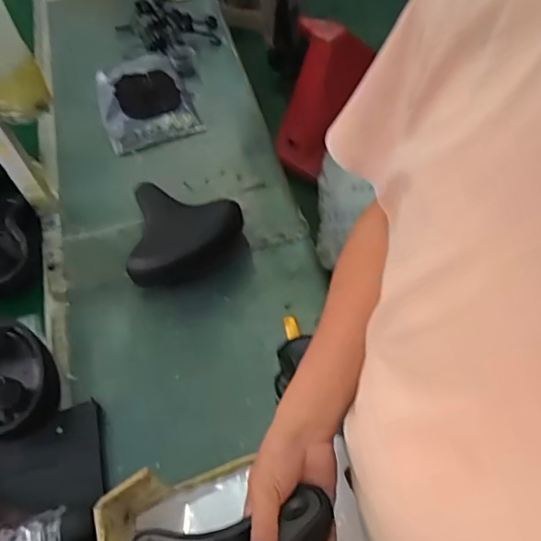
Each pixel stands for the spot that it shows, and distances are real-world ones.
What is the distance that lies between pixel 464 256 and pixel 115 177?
3.304 ft

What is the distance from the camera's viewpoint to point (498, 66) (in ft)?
0.81

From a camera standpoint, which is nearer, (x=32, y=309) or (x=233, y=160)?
(x=32, y=309)

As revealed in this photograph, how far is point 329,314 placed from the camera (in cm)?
53.5

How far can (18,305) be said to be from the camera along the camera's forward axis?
1025mm

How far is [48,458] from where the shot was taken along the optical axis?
842 millimetres

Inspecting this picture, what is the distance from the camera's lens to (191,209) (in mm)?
989

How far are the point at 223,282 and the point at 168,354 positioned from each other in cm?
16.8

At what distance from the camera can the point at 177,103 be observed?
123.7 centimetres

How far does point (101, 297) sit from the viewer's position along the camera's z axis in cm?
102.0

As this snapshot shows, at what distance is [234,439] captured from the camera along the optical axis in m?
0.87

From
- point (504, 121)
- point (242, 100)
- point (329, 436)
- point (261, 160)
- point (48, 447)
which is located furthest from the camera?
point (242, 100)

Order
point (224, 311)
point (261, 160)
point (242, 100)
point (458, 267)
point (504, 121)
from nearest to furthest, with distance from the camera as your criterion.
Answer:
point (504, 121), point (458, 267), point (224, 311), point (261, 160), point (242, 100)

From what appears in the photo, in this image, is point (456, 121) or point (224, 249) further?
point (224, 249)

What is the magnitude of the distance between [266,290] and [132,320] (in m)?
0.26

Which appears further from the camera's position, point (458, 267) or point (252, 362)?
point (252, 362)

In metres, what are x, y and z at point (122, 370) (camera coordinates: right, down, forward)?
(-0.256, 0.173, 0.911)

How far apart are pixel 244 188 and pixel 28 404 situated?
0.58m

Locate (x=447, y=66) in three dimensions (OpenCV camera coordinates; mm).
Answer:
(93, -107, 276)

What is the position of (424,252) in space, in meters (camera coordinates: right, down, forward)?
(0.083, -0.010, 0.284)

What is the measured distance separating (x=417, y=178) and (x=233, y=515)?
608 millimetres

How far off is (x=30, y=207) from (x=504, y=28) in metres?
1.05

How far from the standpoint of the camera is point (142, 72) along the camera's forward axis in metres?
1.30
